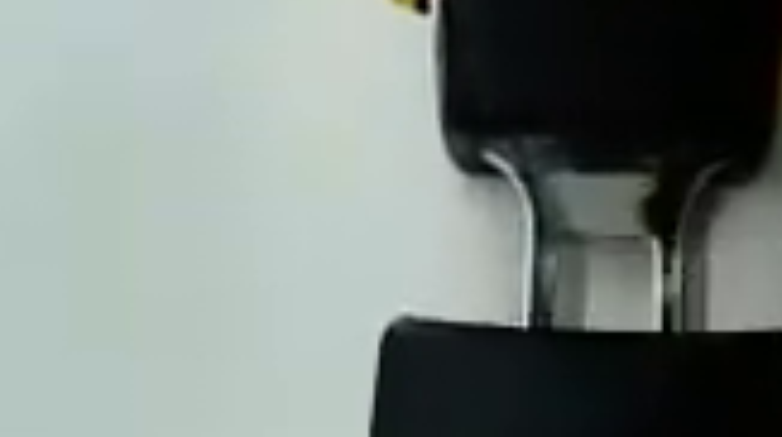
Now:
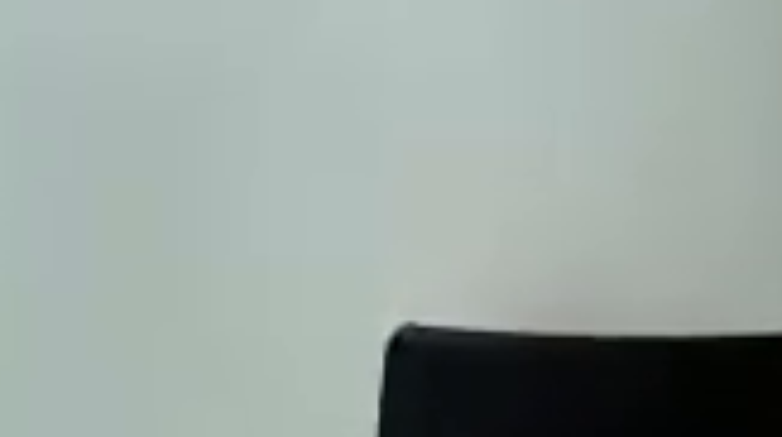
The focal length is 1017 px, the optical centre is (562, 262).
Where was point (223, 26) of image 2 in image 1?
[224, 18]
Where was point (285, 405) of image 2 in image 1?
[277, 398]
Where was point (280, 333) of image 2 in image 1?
[274, 325]
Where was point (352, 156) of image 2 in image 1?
[354, 152]
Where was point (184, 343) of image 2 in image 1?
[173, 331]
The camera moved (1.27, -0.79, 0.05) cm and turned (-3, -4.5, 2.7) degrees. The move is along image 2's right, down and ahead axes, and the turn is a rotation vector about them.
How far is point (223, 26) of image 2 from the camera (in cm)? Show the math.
In image 1: (224, 18)
Lens distortion: too large to triangulate
Estimated depth ~ 18.2 cm
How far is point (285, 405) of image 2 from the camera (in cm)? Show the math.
In image 1: (277, 398)
Lens distortion: too large to triangulate
Estimated depth ~ 15.8 cm
